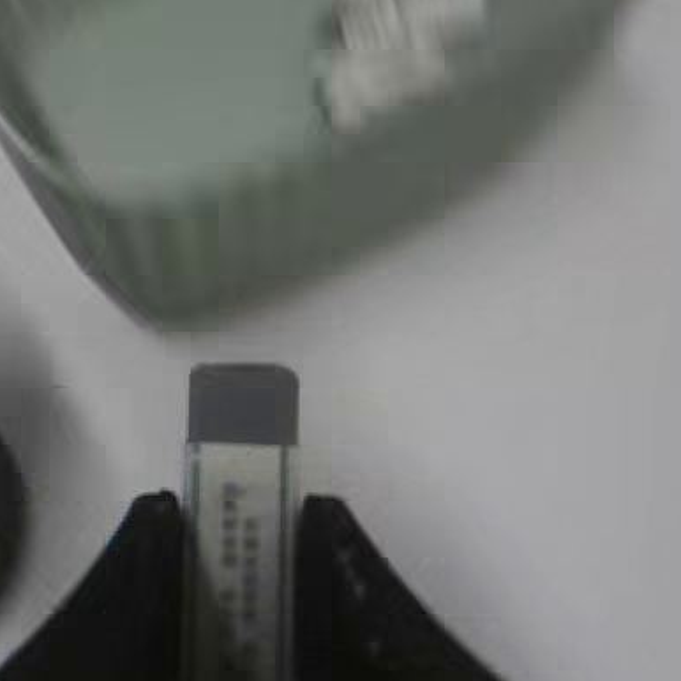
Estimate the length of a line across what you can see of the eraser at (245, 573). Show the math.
Actual size ≈ 1.3 cm
Edges: (186, 572), (294, 575)
Size in pixels = sqrt((294 - 186)^2 + (575 - 572)^2) = 108 px
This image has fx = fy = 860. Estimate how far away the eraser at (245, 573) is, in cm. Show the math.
Depth = focal length * actual size / size in pixels = 860 * 1.3 / 108 = 10.4 cm
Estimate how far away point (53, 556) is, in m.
0.254
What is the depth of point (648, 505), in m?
0.265
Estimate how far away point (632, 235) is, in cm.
29.7
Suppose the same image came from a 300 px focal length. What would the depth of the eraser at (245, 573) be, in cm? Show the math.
Depth = focal length * actual size / size in pixels = 300 * 1.3 / 108 = 3.6 cm
